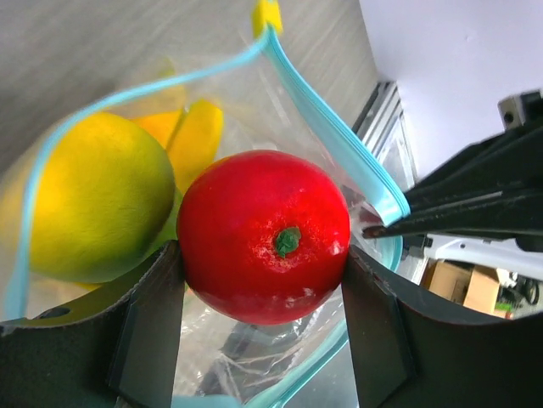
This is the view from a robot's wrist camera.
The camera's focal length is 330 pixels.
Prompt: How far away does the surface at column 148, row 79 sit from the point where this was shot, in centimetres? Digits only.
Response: 27.6

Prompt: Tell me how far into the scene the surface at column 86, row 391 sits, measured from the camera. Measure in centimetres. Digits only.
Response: 6.5

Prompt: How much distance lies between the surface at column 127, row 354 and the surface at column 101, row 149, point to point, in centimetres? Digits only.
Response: 9.0

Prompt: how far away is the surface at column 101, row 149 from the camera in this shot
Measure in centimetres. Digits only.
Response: 13.6

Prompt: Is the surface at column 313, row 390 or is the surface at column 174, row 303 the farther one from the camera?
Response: surface at column 313, row 390

